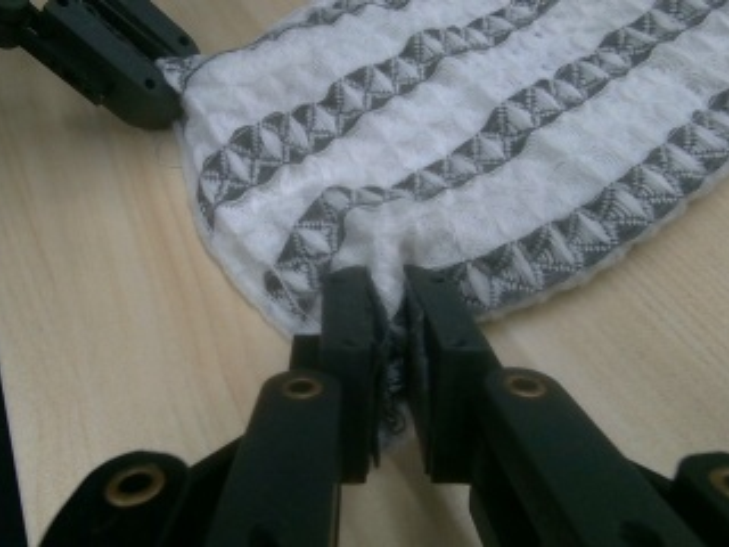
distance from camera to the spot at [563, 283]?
Maybe 3.8 inches.

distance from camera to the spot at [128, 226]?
Maybe 5.3 inches.

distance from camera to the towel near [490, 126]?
Maybe 4.8 inches.

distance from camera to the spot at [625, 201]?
Maybe 4.0 inches.

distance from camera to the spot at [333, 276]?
Maybe 3.6 inches.

